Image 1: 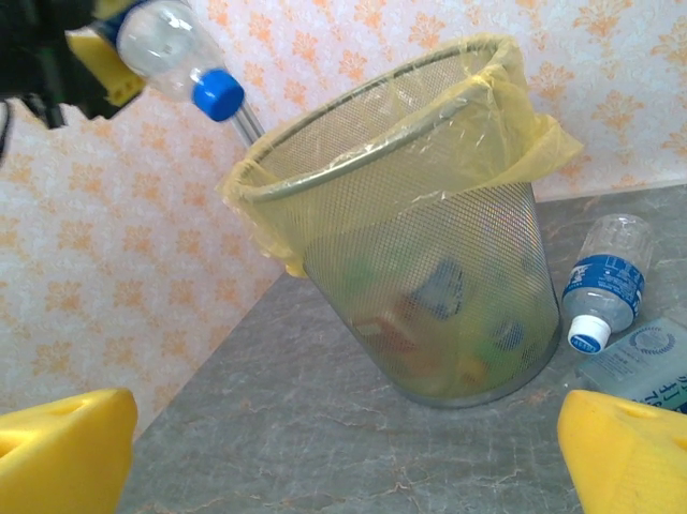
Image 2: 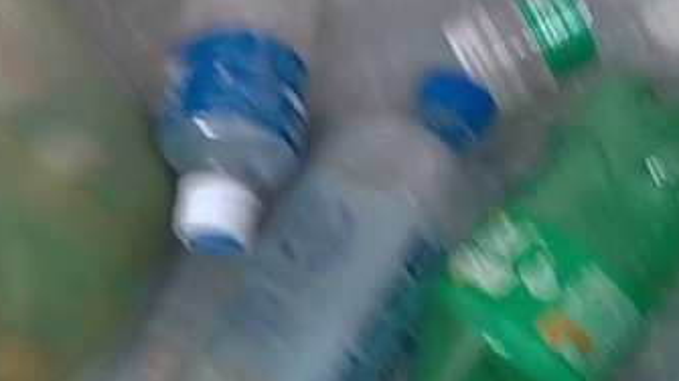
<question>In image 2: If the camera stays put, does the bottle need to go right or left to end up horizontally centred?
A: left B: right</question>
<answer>B</answer>
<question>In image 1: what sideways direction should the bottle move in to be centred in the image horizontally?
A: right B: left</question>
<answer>B</answer>
